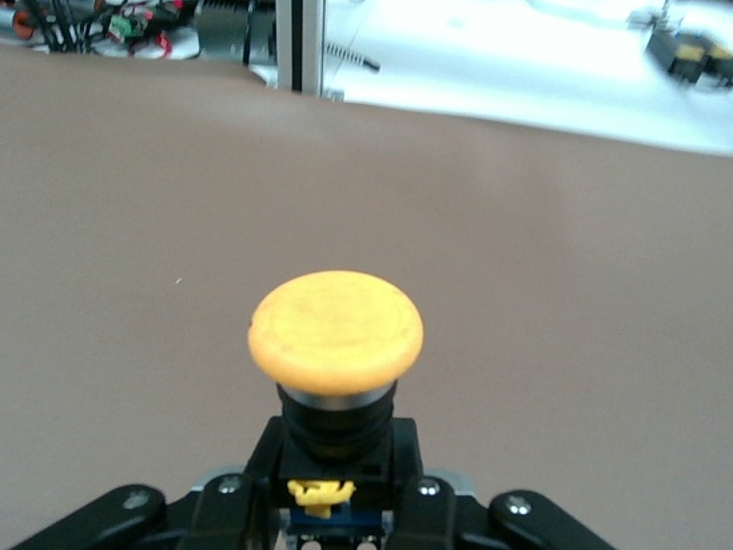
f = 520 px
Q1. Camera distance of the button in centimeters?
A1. 10.7

